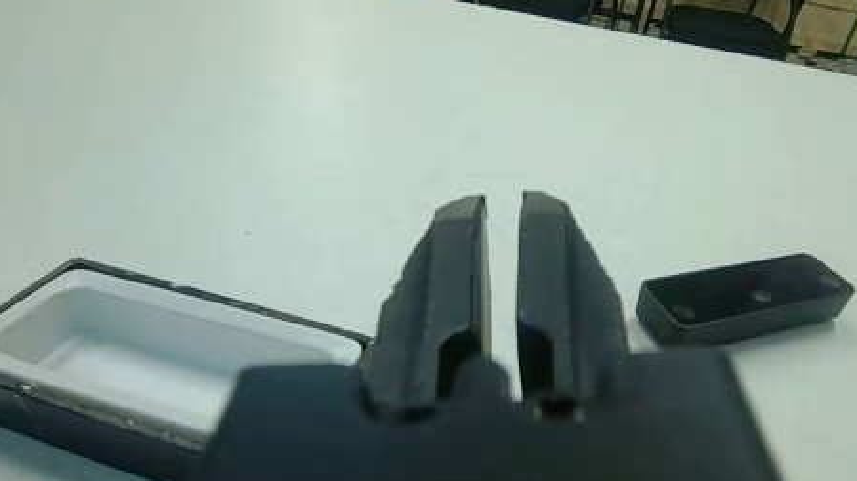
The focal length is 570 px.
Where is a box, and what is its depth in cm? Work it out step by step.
Location: (105, 361)
Edges: (118, 465), (168, 283)
Size in the image = √((168 − 118)² + (465 − 283)²) = 189 px
Actual size ≈ 5.3 cm
Distance from the camera = focal length × actual size ÷ size in the image = 570 × 5.3 ÷ 189 = 16.0 cm
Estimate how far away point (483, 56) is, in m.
0.482
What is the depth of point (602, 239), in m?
0.271
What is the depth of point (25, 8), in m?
0.437
